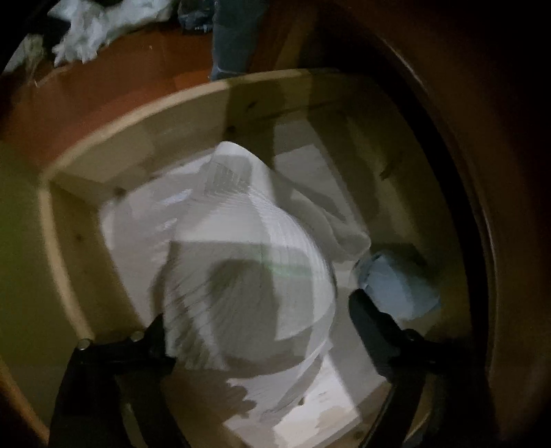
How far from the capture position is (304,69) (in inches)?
5.38

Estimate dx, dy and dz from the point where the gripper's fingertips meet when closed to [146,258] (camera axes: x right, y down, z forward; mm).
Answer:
(-106, -15, 22)

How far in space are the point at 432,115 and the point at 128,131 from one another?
16.6cm

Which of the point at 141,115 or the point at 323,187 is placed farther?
the point at 323,187

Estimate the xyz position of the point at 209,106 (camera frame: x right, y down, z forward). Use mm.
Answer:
(-45, -89, 125)

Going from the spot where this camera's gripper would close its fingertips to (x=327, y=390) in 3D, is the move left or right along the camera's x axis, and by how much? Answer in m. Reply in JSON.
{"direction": "right", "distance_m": 0.056}

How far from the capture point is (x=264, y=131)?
0.625ft

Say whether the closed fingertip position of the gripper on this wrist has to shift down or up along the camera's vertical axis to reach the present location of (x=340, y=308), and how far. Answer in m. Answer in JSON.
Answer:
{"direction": "down", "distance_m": 0.036}

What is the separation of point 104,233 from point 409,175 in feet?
0.98

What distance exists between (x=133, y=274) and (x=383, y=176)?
0.889 ft

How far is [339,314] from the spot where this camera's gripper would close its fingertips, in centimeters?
9.7

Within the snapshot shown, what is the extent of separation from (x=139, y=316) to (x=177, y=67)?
26.90 inches

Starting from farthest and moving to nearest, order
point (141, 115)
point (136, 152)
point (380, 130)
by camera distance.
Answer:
point (380, 130) > point (136, 152) > point (141, 115)

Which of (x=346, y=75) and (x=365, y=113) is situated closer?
(x=346, y=75)

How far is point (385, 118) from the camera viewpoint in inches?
6.89

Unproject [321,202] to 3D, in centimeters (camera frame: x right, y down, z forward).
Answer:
(4.6, -3.0, 19.9)

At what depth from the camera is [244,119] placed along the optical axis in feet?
0.54

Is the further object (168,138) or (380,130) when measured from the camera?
(380,130)

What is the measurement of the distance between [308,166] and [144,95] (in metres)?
0.54

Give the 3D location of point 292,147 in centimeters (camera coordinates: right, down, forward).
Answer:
(1.8, -8.4, 19.8)

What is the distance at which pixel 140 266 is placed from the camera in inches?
5.88

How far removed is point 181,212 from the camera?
0.16 metres

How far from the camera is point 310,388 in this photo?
17.2cm

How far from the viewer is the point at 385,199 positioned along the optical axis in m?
0.22

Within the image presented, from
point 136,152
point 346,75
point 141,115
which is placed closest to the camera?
point 141,115

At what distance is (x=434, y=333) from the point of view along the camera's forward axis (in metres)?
0.22

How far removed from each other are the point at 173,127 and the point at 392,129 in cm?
20.2
